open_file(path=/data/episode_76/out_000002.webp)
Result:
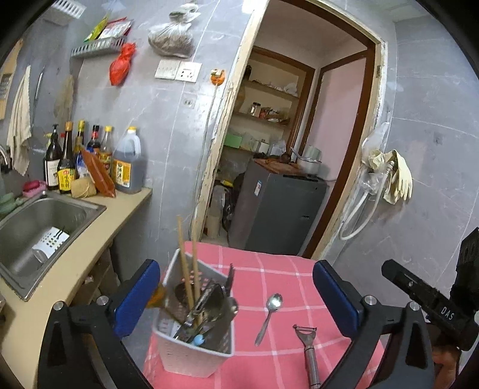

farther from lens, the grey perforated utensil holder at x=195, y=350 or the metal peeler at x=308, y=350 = metal peeler
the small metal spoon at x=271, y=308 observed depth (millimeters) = 348
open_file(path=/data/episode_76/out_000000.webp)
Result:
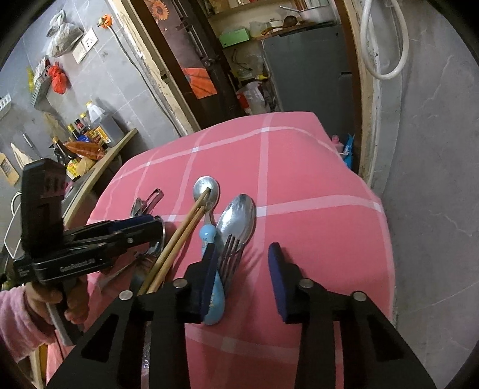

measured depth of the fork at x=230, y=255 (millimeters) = 134
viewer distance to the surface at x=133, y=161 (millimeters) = 354
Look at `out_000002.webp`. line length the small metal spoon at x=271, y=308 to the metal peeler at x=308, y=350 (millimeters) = 127
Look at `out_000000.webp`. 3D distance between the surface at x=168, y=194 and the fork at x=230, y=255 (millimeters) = 131
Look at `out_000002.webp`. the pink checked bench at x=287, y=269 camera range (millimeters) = 459
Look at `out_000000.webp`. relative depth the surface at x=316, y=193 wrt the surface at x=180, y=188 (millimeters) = -78
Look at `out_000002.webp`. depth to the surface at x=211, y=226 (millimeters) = 1807
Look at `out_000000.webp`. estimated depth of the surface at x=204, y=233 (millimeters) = 153
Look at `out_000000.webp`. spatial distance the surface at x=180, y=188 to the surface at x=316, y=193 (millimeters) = 156
